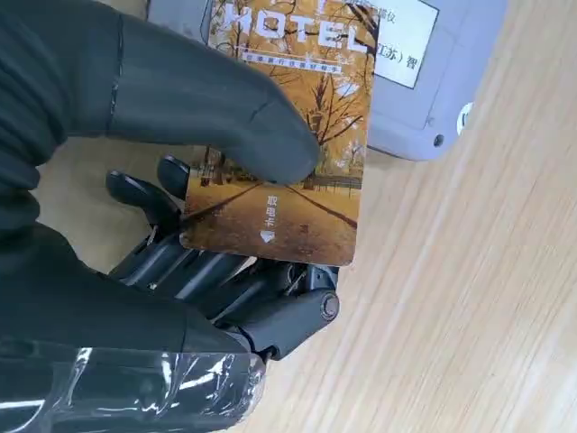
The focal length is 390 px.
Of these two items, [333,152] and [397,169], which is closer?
[333,152]

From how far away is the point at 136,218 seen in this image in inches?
6.89

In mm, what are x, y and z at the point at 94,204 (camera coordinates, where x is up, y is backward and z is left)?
(5, -171, 83)

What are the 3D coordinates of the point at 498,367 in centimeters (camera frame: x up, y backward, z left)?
(-9.1, -22.7, -12.6)

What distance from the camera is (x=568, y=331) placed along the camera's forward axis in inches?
9.25

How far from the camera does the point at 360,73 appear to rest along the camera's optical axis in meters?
0.13

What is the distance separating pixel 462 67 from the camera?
0.16 m

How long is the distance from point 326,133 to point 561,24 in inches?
6.05

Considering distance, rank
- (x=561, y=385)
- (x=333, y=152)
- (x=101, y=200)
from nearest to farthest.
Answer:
(x=333, y=152)
(x=101, y=200)
(x=561, y=385)

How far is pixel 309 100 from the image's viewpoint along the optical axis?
4.96 inches

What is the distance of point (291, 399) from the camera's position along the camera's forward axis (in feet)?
0.65

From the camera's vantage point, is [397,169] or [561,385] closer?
[397,169]

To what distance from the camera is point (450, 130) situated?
0.17m

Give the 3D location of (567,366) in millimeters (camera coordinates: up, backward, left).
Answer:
(-97, -241, -181)

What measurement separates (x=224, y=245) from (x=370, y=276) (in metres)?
0.09

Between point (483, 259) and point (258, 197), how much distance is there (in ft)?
0.47

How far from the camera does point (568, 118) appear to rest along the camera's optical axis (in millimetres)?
201

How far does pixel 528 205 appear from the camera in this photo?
207 mm

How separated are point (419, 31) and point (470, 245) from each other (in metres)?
0.11

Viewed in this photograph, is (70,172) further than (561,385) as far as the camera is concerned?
No

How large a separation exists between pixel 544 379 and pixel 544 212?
0.11 meters

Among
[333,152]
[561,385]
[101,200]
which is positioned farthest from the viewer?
[561,385]

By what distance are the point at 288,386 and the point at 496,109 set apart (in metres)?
0.17
